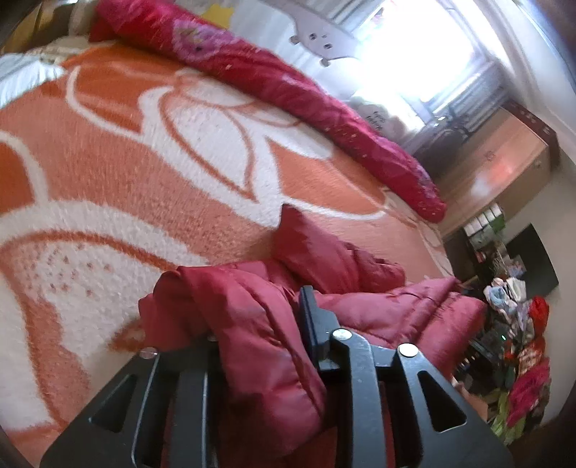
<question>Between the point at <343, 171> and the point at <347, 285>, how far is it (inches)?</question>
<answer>Roughly 17 inches.</answer>
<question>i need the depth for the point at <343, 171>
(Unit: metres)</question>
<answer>0.59 metres or so.</answer>
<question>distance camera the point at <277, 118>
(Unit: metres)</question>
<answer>I'd say 0.54 metres.</answer>
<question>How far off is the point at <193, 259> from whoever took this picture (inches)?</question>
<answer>Maybe 9 inches.</answer>
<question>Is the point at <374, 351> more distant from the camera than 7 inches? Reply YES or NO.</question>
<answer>NO.</answer>
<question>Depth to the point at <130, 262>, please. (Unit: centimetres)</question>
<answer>It's about 18 centimetres away.</answer>
